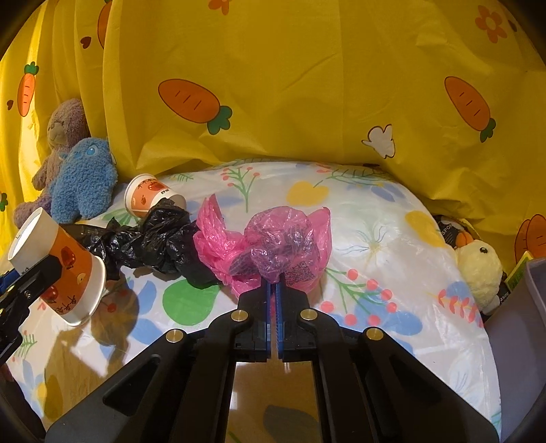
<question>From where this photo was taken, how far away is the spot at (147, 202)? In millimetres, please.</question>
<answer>Its depth is about 246 mm.</answer>
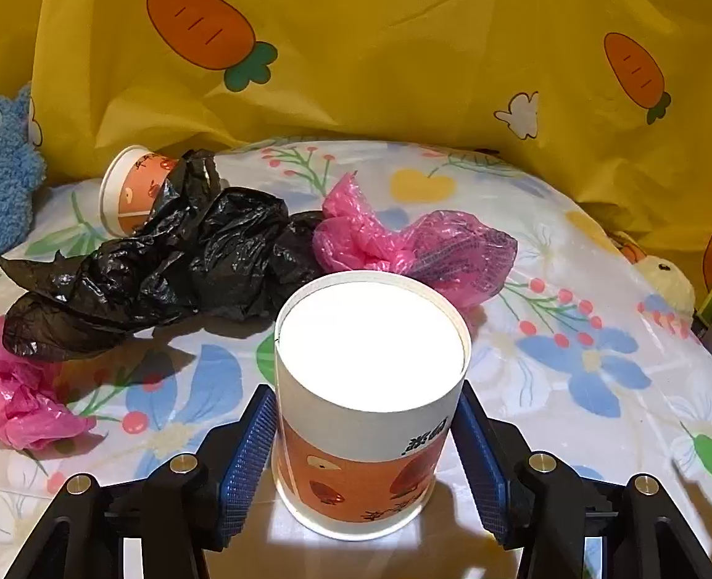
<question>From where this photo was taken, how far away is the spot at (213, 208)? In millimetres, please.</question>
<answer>Its depth is about 184 mm.</answer>
